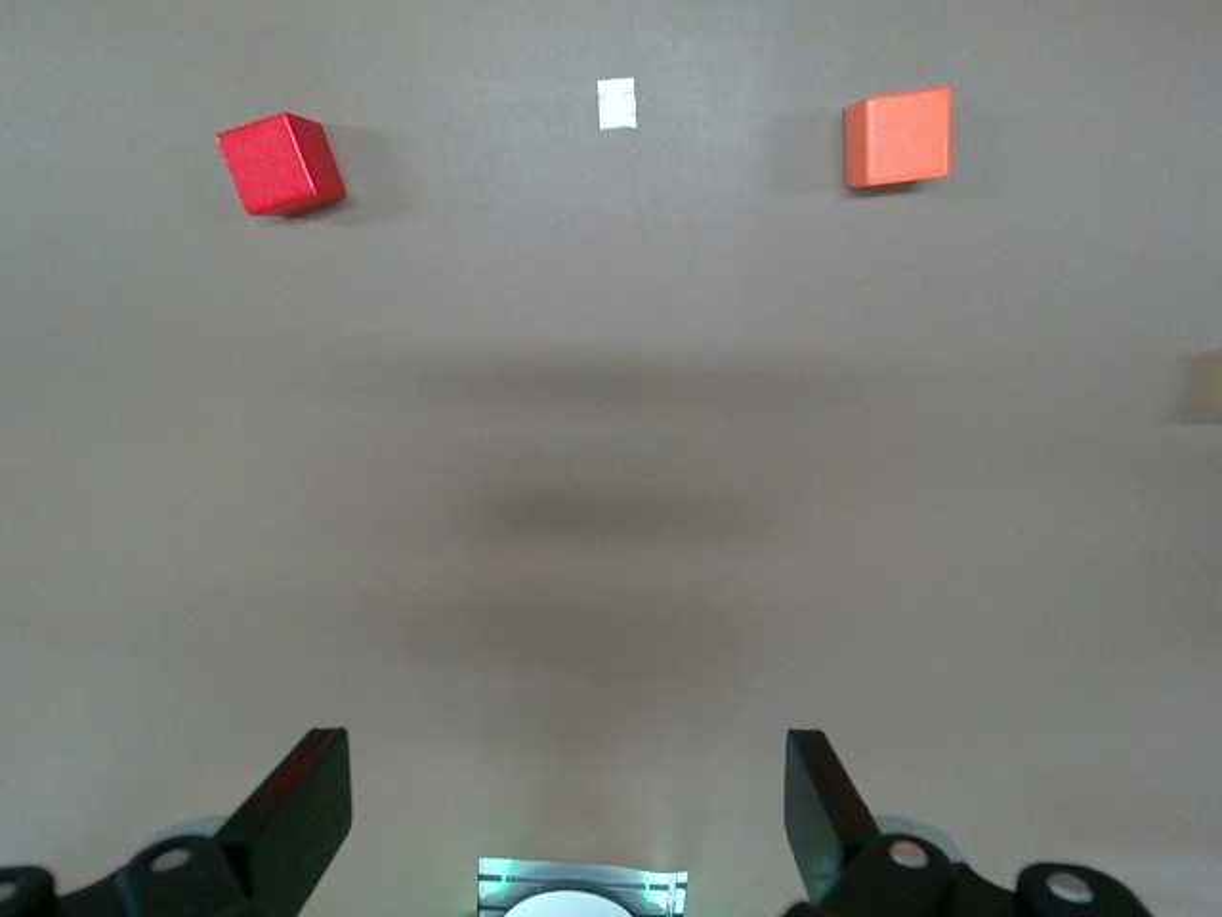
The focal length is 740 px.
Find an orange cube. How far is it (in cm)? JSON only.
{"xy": [898, 134], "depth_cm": 43.3}
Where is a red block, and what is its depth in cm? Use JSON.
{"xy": [277, 157], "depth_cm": 44.6}
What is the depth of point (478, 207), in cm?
49.5
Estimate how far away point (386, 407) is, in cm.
54.5
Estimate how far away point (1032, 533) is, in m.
0.57
